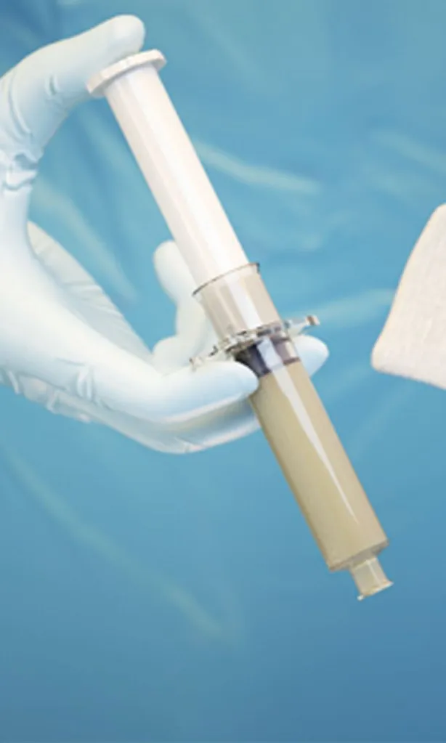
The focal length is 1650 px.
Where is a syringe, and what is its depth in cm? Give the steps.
Position in the image: (248, 322)
Edges: (121, 62), (378, 589)
Size in pixels = sqrt((378 - 121)^2 + (589 - 62)^2) = 586 px
Physical size ≈ 18.3 cm
Distance from the camera = focal length * physical size / size in pixels = 1650 * 18.3 / 586 = 51.5 cm
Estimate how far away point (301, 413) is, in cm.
50.9
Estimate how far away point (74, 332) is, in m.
0.557
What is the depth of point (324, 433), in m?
0.510
